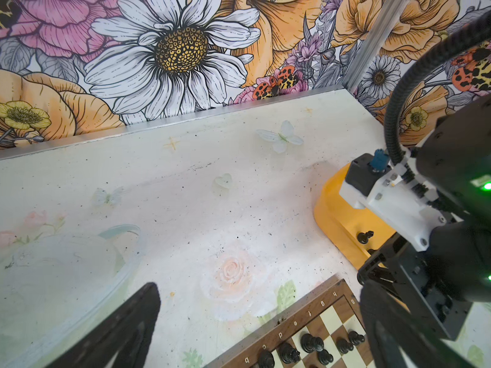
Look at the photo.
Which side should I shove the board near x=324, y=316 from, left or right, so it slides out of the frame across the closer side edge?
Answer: left
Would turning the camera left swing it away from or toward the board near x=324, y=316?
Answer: away from
